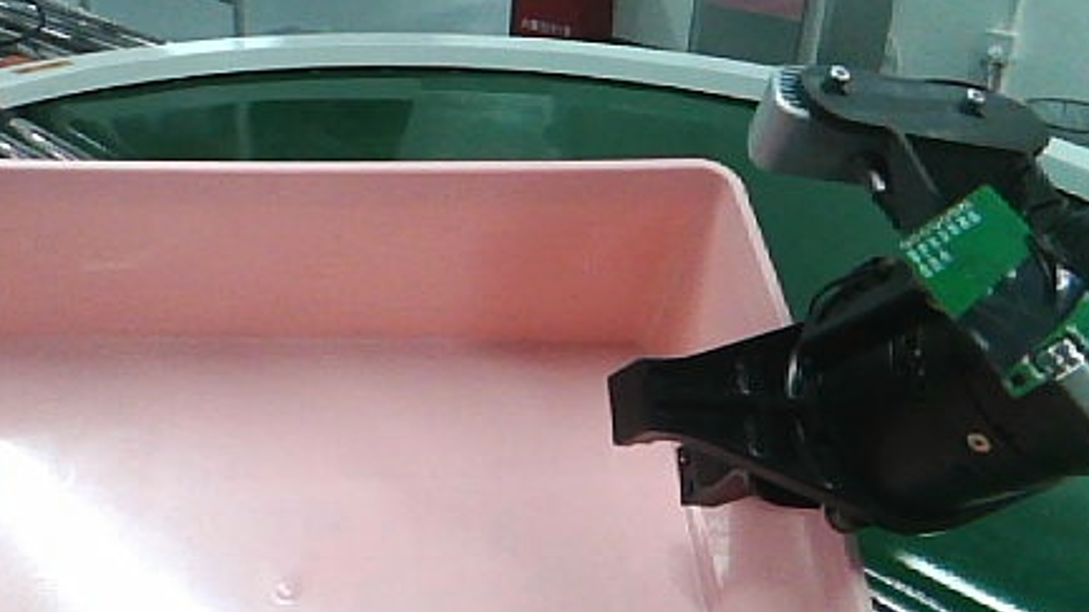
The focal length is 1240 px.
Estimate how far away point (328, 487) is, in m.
0.471
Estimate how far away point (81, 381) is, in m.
0.492
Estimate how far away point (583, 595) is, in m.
0.444
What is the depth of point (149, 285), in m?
0.480
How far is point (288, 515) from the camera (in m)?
0.461
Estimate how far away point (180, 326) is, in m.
0.502
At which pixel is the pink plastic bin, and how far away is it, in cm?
(250, 532), 45.6 cm
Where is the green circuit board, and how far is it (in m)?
(974, 263), 0.280 m
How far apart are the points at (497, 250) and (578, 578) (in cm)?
12.5
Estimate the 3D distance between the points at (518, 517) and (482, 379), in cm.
6.5
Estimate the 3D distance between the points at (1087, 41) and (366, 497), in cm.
339.2
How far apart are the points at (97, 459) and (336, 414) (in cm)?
9.4
